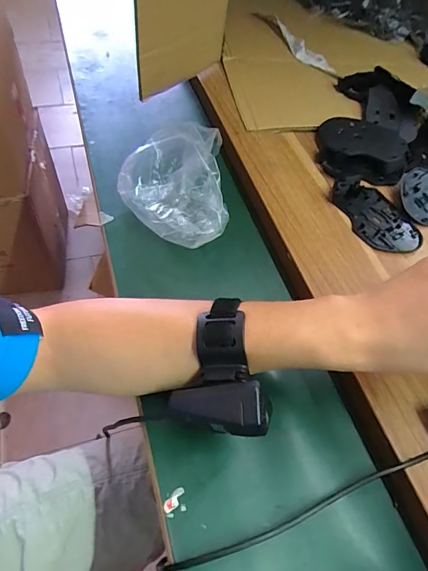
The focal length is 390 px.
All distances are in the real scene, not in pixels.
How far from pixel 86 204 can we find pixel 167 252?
2.893 ft

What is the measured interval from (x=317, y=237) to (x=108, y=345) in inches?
9.95

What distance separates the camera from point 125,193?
449 millimetres

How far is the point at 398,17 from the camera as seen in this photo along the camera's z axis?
0.700 m

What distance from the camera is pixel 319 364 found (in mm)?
271

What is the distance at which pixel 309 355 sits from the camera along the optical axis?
0.270m

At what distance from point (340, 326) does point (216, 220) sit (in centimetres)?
19.3

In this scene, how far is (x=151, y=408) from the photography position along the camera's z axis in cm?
32.2

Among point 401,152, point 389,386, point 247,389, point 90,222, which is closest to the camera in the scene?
point 247,389

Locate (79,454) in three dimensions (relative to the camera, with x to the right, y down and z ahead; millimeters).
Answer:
(-154, 193, 442)

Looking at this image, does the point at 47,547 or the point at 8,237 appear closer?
the point at 47,547

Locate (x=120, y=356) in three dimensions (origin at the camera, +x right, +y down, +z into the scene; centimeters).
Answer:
(-7.2, 5.5, 29.7)

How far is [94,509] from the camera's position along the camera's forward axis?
16.04 inches

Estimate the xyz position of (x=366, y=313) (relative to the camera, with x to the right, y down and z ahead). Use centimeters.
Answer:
(10.5, 1.9, 26.7)

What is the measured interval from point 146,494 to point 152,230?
0.952ft

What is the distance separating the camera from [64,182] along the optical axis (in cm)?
168.7

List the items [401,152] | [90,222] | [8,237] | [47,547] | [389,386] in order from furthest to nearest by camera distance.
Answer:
1. [90,222]
2. [8,237]
3. [401,152]
4. [47,547]
5. [389,386]

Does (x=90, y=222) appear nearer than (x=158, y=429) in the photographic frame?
No

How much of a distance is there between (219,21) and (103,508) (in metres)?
0.700

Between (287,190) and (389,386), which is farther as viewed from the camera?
(287,190)

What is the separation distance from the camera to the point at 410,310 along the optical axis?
0.254 meters

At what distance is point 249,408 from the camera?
26.0 cm

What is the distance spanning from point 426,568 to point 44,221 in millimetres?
1138
